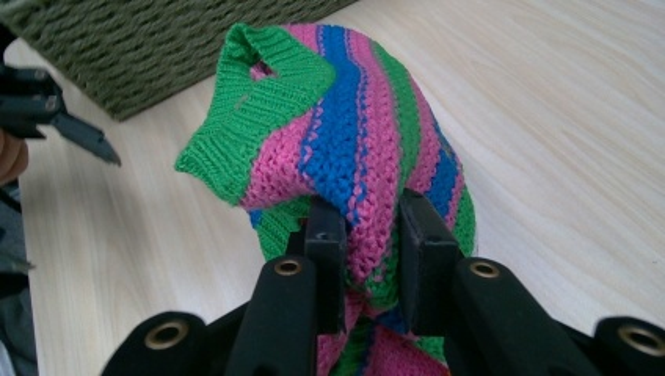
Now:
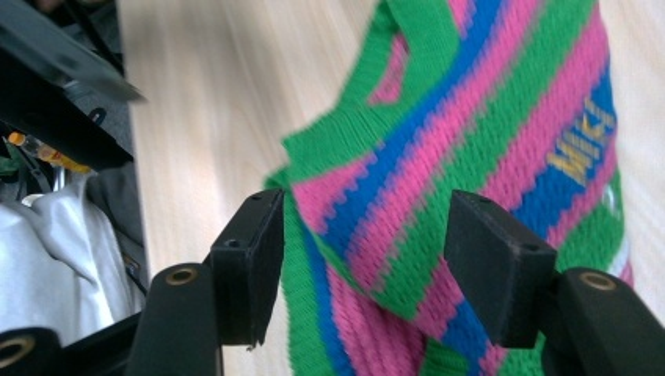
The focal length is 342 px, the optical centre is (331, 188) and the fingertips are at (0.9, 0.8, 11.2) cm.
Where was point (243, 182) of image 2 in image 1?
[116, 296]
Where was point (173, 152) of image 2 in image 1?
[61, 280]
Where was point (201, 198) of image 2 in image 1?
[83, 313]
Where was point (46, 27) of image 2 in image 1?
out of view
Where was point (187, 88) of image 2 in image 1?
[74, 232]
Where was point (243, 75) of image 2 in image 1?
[117, 219]
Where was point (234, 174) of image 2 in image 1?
[109, 291]
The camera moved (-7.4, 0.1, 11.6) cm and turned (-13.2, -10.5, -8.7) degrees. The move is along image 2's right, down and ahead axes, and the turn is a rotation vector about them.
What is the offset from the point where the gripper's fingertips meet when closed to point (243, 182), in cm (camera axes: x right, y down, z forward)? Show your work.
Same point in image 1: (116, 296)
Lens distortion: small
Without the rotation = (116, 296) rotated by (13.2, 10.5, 8.7) degrees = (194, 183)
Shift in x = 194 - 243 = -49 px
Pixels from centre = 194 - 331 = -137 px
Depth = (focal length * move right - pixels from centre * move ahead) / shift = (342 * (-7.4) - (-137) * 11.6) / (-49) = (-2530.8 - (-1589.2)) / (-49) = -941.6 / (-49) = 19.2 cm
Right of the camera = (x - centre x) * depth / focal length = (243 - 331) * 19.2 / 342 = -4.9 cm
Down from the camera = (y - centre y) * depth / focal length = (182 - 188) * 19.2 / 342 = -0.3 cm
From the fingertips = (right, down, depth) - fingertips = (-4.9, -0.3, 19.2) - (0.9, 0.8, 11.2) = (-5.8, -1.1, 8.0) cm
Between the fingers? no
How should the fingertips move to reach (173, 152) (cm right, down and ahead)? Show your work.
Same point in image 1: (61, 280)
Lens distortion: small
Without the rotation = (61, 280) rotated by (13.2, 10.5, 8.7) degrees = (151, 162)
Shift in x = 151 - 173 = -22 px
Pixels from centre = 151 - 331 = -180 px
Depth = (focal length * move right - pixels from centre * move ahead) / shift = (342 * (-7.4) - (-180) * 11.6) / (-22) = (-2530.8 - (-2088)) / (-22) = -442.8 / (-22) = 20.1 cm
Right of the camera = (x - centre x) * depth / focal length = (173 - 331) * 20.1 / 342 = -9.3 cm
Down from the camera = (y - centre y) * depth / focal length = (152 - 188) * 20.1 / 342 = -2.1 cm
From the fingertips = (right, down, depth) - fingertips = (-9.3, -2.1, 20.1) - (0.9, 0.8, 11.2) = (-10.2, -2.9, 8.9) cm
Between the fingers? no
